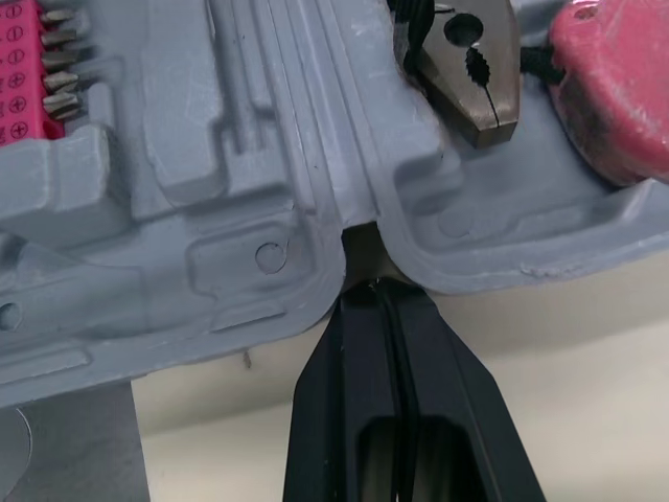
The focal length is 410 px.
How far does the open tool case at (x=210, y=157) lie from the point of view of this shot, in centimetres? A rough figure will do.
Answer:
About 10 centimetres
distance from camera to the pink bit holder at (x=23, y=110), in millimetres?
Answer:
About 109 millimetres
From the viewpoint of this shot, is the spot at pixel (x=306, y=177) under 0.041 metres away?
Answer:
Nope
